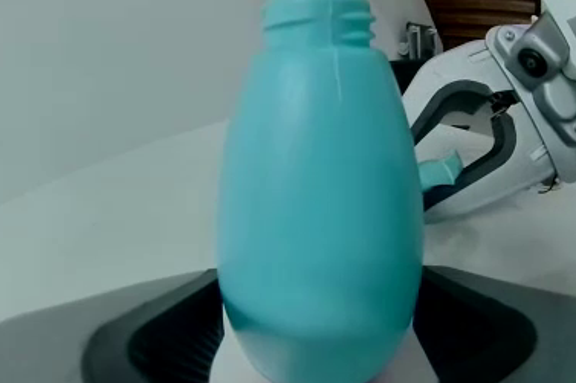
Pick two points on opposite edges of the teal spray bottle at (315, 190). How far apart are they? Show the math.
Actual span ~ 6.0 cm
Edges: (223, 161), (422, 224)
Apparent span = sqrt((422 - 223)**2 + (224 - 161)**2) = 209 px
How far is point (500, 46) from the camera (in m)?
0.108
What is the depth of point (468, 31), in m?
2.361
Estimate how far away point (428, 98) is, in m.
0.139
